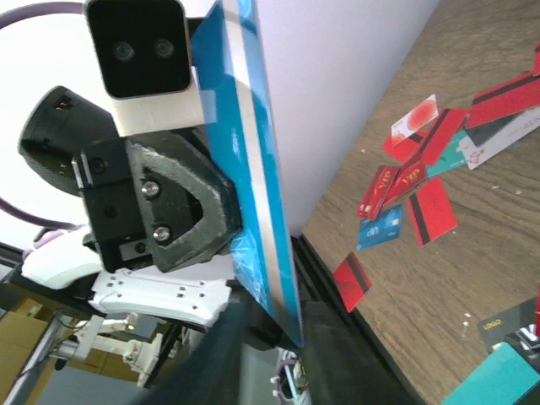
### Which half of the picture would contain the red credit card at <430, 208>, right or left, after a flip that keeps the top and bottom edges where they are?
left

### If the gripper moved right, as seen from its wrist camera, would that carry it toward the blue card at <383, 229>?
yes

